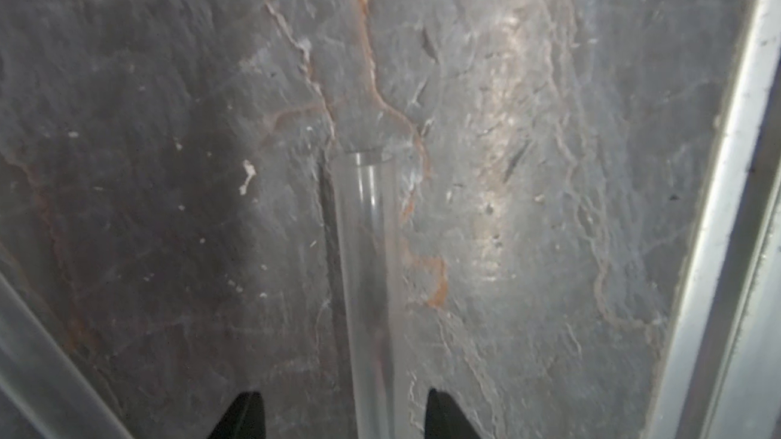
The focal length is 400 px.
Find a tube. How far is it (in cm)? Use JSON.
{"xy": [362, 172], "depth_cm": 10.0}
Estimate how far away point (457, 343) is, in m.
0.113
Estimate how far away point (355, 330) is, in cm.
11.1
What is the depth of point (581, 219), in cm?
10.4
